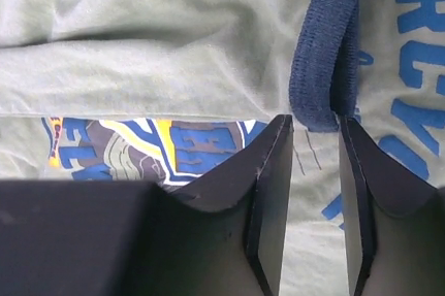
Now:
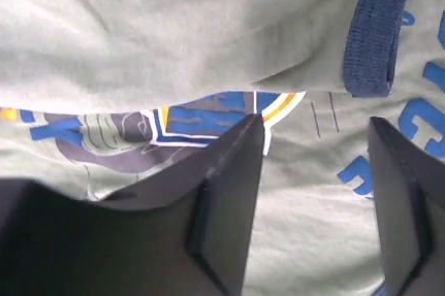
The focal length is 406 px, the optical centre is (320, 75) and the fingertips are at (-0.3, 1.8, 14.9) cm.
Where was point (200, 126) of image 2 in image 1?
[202, 166]
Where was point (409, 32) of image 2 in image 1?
[370, 71]
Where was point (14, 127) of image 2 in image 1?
[60, 171]
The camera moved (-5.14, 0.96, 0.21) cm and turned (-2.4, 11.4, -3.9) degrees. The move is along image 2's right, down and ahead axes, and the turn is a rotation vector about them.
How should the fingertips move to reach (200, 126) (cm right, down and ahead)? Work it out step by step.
Same point in image 1: (202, 166)
Lens distortion: small
With the camera's turn undone = (202, 166) rotated by (2.4, -11.4, 3.9) degrees = (103, 143)
Parallax in x = 103 - 200 = -97 px
Pixels from centre = 103 - 320 = -217 px
Depth = (focal length · move right - pixels from centre · move ahead) / parallax = (406 · (-5.14) - (-217) · 0.21) / (-97) = (-2086.84 - (-45.57)) / (-97) = -2041.27 / (-97) = 21.0 cm
Right of the camera = (x - centre x) · depth / focal length = (200 - 320) · 21.0 / 406 = -6.2 cm
Down from the camera = (y - centre y) · depth / focal length = (126 - 75) · 21.0 / 406 = 2.6 cm
From the fingertips = (right, down, depth) - fingertips = (-6.2, 2.6, 21.0) - (-0.3, 1.8, 14.9) = (-5.9, 0.8, 6.1) cm
Between the fingers? no
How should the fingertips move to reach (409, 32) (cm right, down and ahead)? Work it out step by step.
Same point in image 1: (370, 71)
Lens distortion: small
With the camera's turn undone = (370, 71) rotated by (2.4, -11.4, 3.9) degrees = (290, 55)
Parallax in x = 290 - 409 = -119 px
Pixels from centre = 290 - 320 = -30 px
Depth = (focal length · move right - pixels from centre · move ahead) / parallax = (406 · (-5.14) - (-30) · 0.21) / (-119) = (-2086.84 - (-6.3)) / (-119) = -2080.54 / (-119) = 17.5 cm
Right of the camera = (x - centre x) · depth / focal length = (409 - 320) · 17.5 / 406 = 3.8 cm
Down from the camera = (y - centre y) · depth / focal length = (32 - 75) · 17.5 / 406 = -1.9 cm
From the fingertips = (right, down, depth) - fingertips = (3.8, -1.9, 17.5) - (-0.3, 1.8, 14.9) = (4.1, -3.7, 2.6) cm
Between the fingers? no
